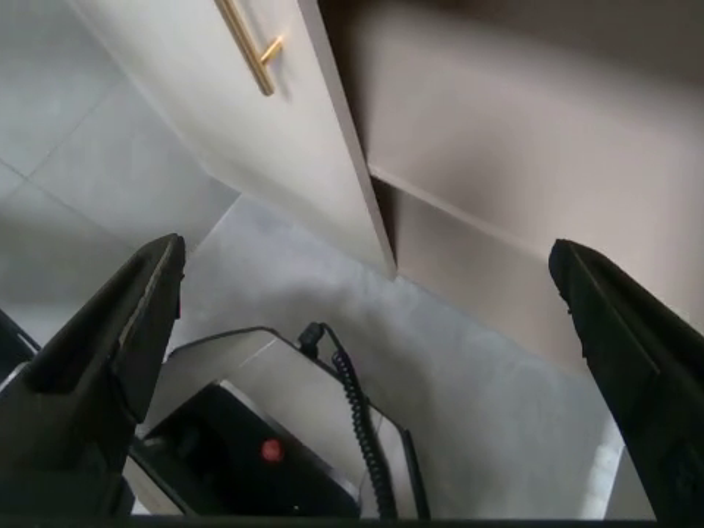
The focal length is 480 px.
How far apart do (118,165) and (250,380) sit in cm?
41.2

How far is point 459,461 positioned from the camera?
72.2 cm

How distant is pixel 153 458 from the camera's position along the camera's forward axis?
45.1 centimetres

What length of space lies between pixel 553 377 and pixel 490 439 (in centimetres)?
13.0

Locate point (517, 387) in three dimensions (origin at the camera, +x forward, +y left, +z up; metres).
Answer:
(0.727, -0.245, -0.185)

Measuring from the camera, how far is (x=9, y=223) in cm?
67.1

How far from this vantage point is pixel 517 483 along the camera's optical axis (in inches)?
27.23

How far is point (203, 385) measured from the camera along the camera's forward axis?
63.6 centimetres

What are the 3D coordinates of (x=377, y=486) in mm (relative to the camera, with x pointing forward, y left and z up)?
(543, -29, -250)

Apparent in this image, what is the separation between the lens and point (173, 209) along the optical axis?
896 mm

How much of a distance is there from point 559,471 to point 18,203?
2.780ft

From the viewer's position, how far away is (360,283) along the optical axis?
0.874 metres

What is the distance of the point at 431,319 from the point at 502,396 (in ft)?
0.529

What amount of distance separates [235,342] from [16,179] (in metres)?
0.376

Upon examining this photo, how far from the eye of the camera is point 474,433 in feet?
2.399

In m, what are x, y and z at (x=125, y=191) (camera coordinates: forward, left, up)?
(0.790, 0.376, 0.121)

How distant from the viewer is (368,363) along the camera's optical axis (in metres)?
0.820

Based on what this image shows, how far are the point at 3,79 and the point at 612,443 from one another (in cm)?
91.9
